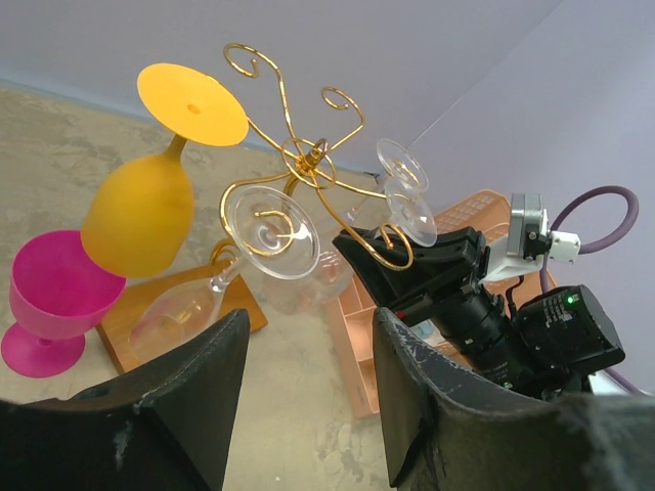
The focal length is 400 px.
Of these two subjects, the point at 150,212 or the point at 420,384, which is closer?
the point at 420,384

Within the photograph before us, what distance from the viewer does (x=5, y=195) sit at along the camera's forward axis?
0.486 metres

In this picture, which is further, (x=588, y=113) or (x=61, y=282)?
(x=588, y=113)

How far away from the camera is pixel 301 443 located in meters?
0.553

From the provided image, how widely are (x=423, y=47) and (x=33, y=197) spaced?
2.386 feet

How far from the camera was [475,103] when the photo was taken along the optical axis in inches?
37.36

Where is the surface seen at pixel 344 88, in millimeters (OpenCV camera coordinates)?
(24, -335, 828)

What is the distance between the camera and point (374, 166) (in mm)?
1111

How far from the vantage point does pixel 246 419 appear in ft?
1.722

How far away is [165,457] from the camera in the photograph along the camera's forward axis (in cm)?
7.1

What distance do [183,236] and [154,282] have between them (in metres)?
0.226

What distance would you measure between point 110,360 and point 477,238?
42.6 centimetres

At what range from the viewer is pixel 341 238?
36.9 centimetres

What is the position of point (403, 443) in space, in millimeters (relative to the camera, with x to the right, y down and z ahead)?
(16, 44, 89)

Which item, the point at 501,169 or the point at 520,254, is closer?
the point at 520,254

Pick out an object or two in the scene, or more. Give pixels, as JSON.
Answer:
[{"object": "pink glass", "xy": [47, 307]}, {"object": "orange glass", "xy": [138, 211]}]

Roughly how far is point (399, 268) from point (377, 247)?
0.029m

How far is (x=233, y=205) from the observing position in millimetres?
247
